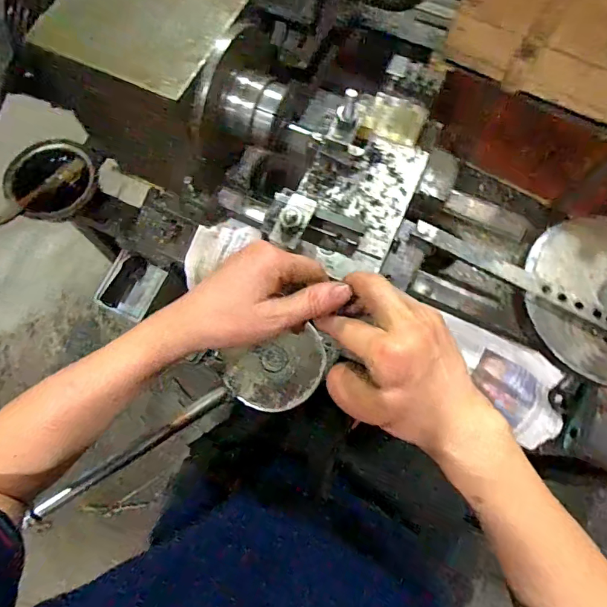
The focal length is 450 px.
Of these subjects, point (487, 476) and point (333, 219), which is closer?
point (487, 476)

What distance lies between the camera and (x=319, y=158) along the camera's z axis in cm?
48.4

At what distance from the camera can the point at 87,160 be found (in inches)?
26.16

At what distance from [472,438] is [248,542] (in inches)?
11.14

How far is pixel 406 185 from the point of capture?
48.3 centimetres

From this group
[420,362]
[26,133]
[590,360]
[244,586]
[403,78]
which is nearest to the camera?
[420,362]

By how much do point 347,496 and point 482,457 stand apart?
0.924ft

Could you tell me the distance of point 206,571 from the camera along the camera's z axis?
0.421 m

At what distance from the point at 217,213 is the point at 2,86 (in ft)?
0.993

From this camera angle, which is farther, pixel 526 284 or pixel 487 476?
pixel 526 284

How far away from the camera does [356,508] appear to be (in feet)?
1.751

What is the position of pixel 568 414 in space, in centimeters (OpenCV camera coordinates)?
(34.0, 14.0, 60.7)

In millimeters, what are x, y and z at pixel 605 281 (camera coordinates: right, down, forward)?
(334, -26, 516)

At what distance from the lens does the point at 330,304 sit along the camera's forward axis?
1.022 ft

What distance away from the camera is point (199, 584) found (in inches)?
16.16

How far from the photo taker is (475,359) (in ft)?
1.967

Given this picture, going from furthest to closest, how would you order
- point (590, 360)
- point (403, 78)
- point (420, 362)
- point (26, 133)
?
point (26, 133), point (403, 78), point (590, 360), point (420, 362)

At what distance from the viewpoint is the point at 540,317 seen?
0.507 metres

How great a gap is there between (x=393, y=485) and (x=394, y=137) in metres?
0.409

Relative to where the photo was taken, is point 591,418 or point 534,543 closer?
point 534,543

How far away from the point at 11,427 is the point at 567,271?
0.554m

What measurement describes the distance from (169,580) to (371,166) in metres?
0.438

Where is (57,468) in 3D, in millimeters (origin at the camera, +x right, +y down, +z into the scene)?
(-185, 123, 339)
